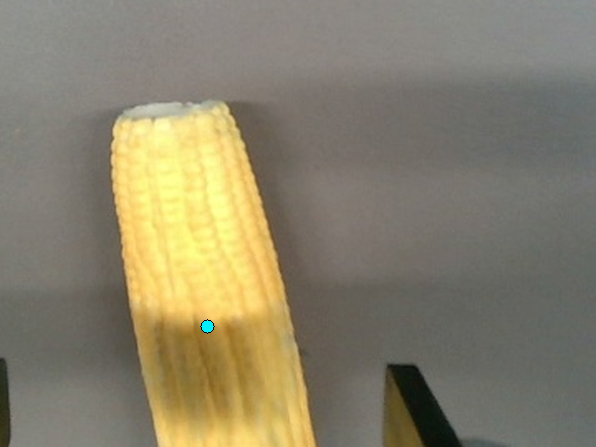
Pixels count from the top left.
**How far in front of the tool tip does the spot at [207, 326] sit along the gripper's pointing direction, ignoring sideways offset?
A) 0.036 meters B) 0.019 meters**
B)

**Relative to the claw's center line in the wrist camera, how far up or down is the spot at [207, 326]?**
0.006 meters up

